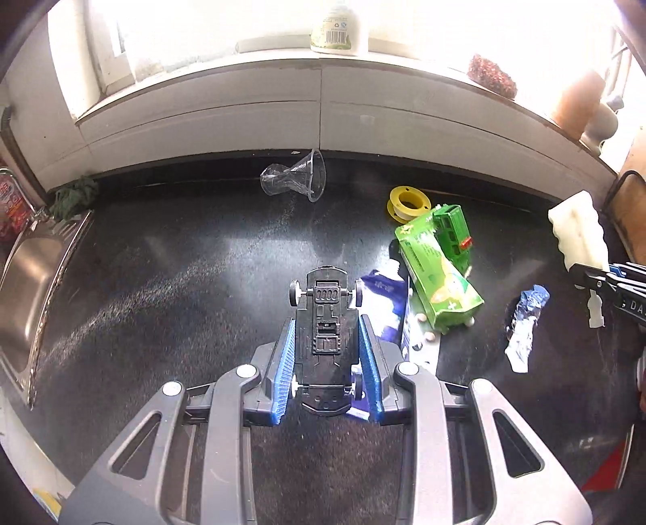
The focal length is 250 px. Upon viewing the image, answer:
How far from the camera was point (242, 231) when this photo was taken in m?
0.29

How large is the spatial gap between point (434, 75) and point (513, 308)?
0.984ft

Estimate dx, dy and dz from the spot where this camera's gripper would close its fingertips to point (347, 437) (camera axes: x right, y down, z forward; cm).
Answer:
(2.0, 11.6, 4.2)

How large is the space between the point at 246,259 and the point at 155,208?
201 mm

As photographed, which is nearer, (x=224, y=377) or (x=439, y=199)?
(x=224, y=377)

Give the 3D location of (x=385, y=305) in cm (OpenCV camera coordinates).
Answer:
(5.9, 4.3, 23.3)

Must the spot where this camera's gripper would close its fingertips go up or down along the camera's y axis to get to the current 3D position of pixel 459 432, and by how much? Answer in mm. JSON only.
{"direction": "down", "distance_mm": 22}

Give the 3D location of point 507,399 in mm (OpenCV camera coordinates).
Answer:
(197, 148, 180)

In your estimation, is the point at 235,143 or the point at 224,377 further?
the point at 235,143

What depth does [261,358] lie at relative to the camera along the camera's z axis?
0.09 meters

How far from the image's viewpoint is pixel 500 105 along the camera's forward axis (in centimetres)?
21.8

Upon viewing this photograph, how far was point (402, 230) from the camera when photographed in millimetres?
267

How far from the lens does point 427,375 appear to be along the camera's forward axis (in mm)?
73

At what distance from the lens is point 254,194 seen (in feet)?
1.08

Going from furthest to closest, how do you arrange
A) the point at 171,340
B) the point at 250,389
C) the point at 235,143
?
the point at 235,143
the point at 171,340
the point at 250,389

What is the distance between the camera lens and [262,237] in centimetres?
28.6

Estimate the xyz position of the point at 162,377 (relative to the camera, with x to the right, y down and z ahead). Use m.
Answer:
(-0.161, 0.116, 0.189)

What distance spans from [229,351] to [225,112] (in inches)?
11.50

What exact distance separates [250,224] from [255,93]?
6.71 inches

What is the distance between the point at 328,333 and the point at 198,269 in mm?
205

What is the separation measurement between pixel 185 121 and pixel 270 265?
0.25 meters

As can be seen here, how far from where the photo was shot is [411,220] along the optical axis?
29.4 centimetres

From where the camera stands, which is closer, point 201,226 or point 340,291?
point 340,291

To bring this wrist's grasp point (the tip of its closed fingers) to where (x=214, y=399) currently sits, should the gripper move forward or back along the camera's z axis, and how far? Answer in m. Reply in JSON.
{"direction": "back", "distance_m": 0.069}

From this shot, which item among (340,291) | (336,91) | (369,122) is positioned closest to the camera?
(340,291)

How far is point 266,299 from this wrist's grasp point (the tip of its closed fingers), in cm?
12.7

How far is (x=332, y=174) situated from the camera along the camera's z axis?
337mm
